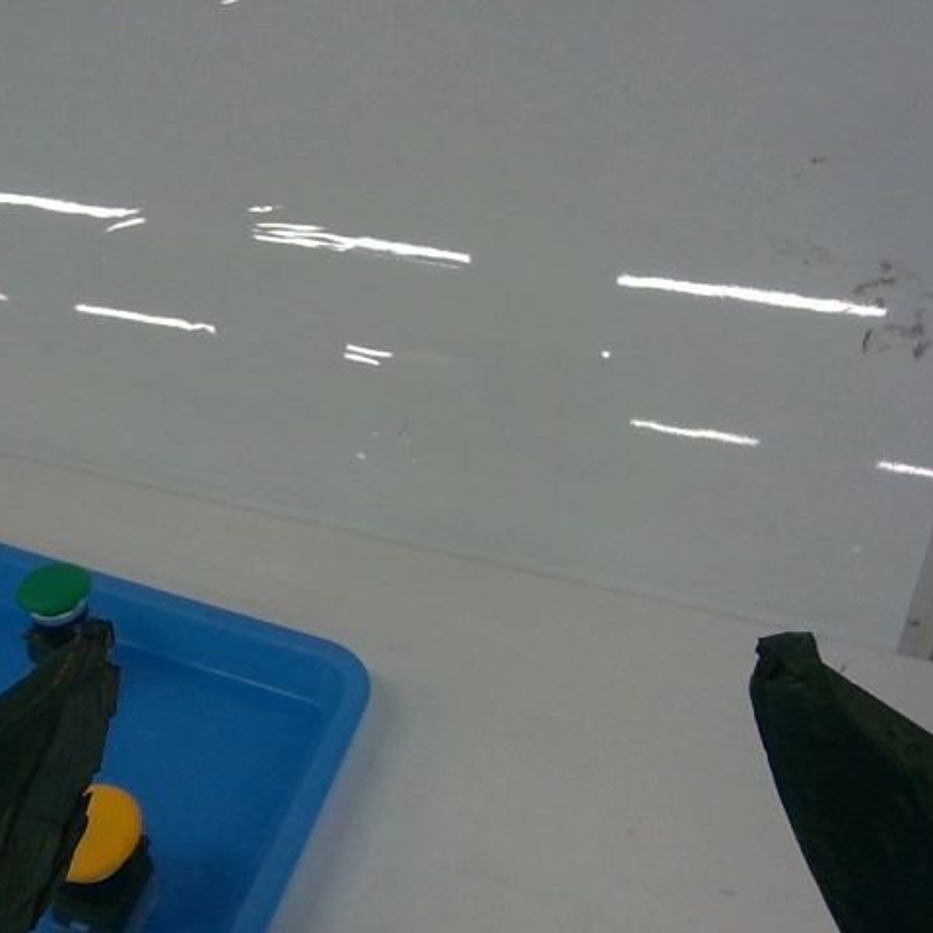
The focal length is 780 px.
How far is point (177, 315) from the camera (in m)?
0.60
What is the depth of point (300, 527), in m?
0.58
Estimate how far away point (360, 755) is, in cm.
40.7
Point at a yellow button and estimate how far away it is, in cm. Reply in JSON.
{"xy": [113, 817], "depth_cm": 29.1}
